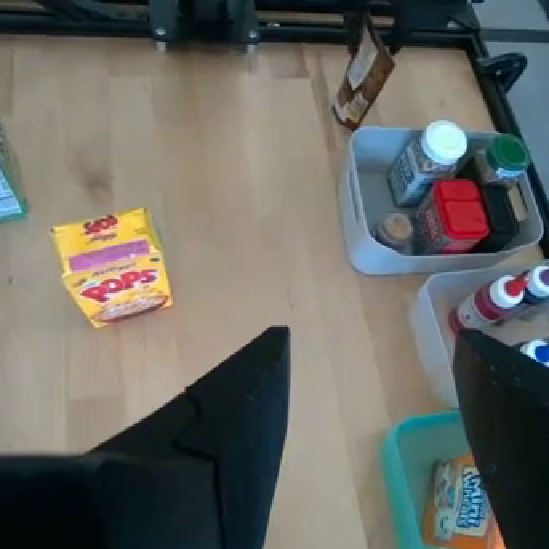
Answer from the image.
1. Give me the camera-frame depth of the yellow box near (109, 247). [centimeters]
Its depth is about 37.2 cm.
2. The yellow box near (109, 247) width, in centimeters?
Somewhere near 6.9 cm.
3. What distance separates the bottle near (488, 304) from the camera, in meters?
Looks like 0.487 m.
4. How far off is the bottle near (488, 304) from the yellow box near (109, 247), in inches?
Straight line: 13.1 in.
